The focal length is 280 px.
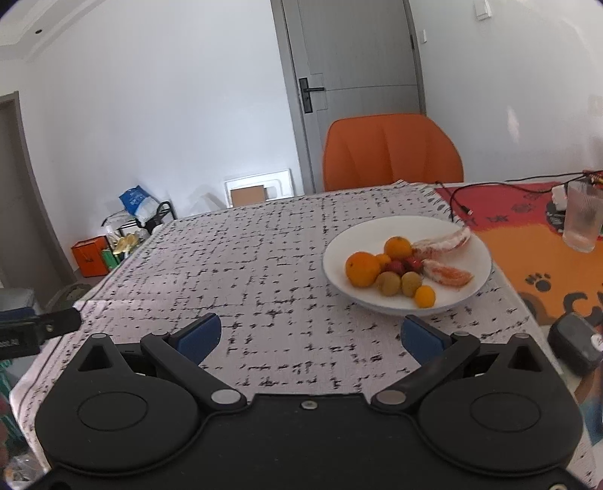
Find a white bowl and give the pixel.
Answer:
(466, 290)

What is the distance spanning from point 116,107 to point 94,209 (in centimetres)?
92.2

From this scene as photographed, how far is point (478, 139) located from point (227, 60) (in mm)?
1522

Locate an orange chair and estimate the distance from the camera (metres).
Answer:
(392, 151), 0.863 metres

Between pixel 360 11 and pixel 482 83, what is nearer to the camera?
pixel 482 83

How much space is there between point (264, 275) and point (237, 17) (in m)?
1.800

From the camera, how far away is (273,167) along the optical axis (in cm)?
179.9

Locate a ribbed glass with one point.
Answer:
[582, 219]

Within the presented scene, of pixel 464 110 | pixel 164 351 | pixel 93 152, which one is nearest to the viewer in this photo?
pixel 164 351

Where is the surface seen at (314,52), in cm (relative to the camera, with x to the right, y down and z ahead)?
(2.7, -120.3, 142.5)

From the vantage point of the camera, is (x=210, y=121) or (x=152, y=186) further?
(x=152, y=186)

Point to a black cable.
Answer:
(478, 184)

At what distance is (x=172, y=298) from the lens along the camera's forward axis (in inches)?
14.67

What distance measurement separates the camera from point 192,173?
5.961 feet

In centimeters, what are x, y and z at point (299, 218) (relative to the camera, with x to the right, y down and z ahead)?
(-1.9, -5.9, 53.9)

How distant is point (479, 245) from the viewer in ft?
0.991

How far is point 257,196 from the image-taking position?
6.027 ft

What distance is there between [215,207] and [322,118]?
0.899 m

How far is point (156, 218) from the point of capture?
1.799 meters

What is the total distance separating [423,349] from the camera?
0.332ft

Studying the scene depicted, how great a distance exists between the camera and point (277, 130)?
1.679m
